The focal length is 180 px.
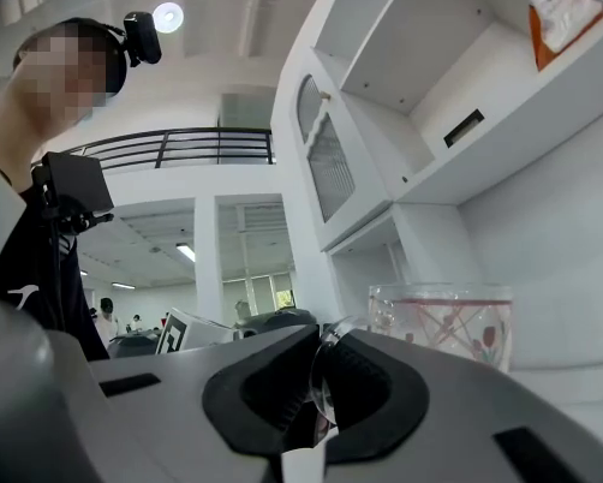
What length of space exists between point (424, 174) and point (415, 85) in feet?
1.195

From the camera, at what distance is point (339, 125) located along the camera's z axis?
360 millimetres

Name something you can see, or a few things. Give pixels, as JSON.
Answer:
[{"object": "cup", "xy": [446, 321]}, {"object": "curved clear handle", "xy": [322, 355]}]

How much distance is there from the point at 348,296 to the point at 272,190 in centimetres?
191.8

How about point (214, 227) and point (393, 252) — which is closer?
point (393, 252)

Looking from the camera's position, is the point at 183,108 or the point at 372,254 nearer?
the point at 372,254

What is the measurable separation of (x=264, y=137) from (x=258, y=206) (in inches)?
47.14

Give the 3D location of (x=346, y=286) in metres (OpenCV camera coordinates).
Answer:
(0.126, 0.129, 0.496)

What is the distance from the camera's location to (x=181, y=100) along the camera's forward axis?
2550 mm

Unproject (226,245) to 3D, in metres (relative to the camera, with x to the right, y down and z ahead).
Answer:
(-1.575, 0.092, 3.714)

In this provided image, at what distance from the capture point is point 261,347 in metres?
0.077

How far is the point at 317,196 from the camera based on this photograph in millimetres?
529

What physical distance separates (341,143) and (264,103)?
384.9cm

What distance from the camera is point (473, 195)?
292 millimetres

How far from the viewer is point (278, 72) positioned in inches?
110.31

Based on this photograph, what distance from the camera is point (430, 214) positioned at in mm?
288

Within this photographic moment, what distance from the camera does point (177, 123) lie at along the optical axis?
241.8cm

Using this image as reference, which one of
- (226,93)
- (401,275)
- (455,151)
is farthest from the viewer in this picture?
(226,93)
